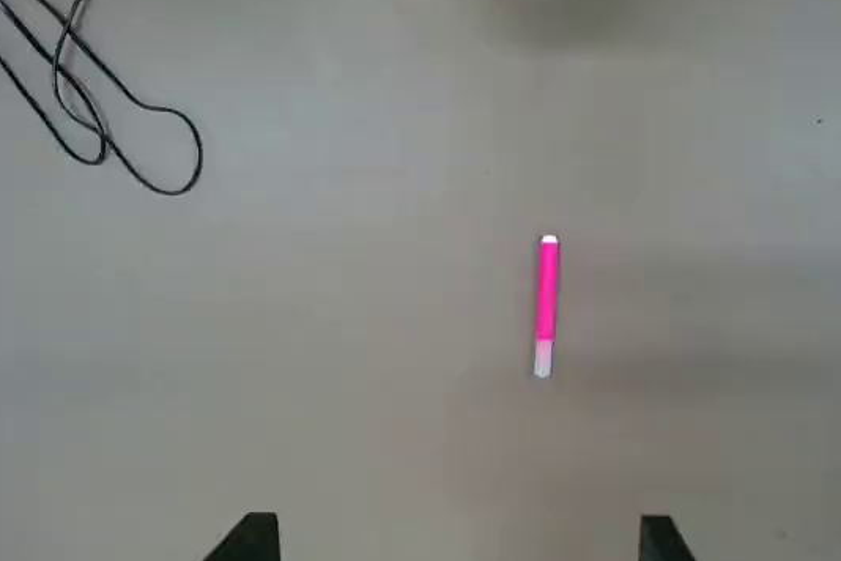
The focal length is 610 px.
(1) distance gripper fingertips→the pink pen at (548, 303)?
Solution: 43 centimeters
